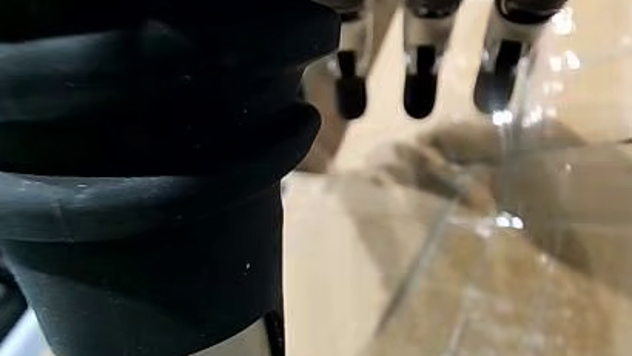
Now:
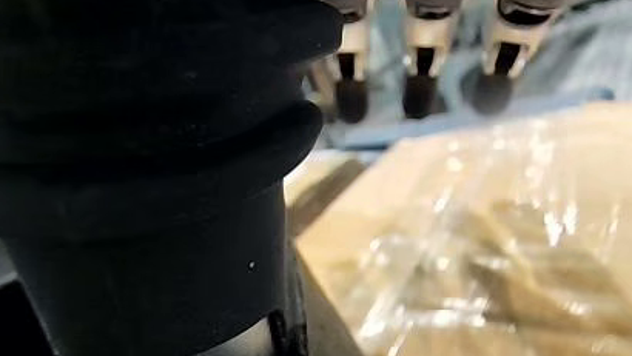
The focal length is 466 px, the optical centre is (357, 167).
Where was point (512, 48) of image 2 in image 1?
on the gripper
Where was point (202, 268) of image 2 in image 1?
on the gripper
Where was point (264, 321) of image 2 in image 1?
on the gripper
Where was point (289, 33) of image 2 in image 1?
on the gripper
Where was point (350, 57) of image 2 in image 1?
on the gripper
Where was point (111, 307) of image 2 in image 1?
on the gripper
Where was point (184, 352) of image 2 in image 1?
on the gripper
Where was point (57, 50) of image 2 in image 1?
on the gripper
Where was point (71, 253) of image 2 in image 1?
on the gripper
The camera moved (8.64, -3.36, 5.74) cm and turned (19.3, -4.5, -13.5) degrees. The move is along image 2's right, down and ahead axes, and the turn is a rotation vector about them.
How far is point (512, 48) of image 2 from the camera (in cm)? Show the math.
Match in image 1: it moves with the camera, so can't triangulate
Estimated depth: about 13.3 cm
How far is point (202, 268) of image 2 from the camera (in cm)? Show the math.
Match in image 1: it moves with the camera, so can't triangulate
Estimated depth: about 6.3 cm
